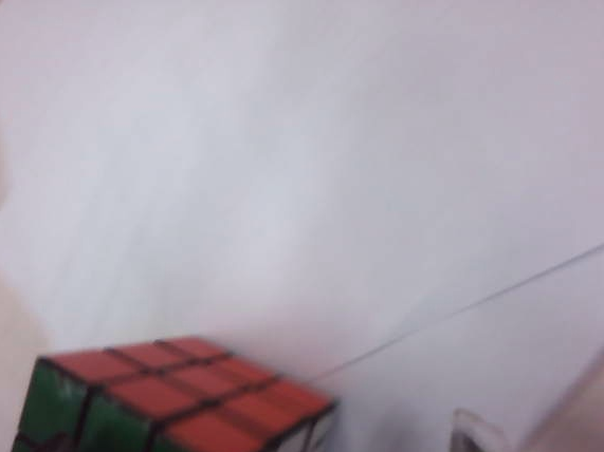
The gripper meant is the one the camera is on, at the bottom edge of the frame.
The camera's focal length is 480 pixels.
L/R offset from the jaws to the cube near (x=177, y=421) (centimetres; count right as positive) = -1.8
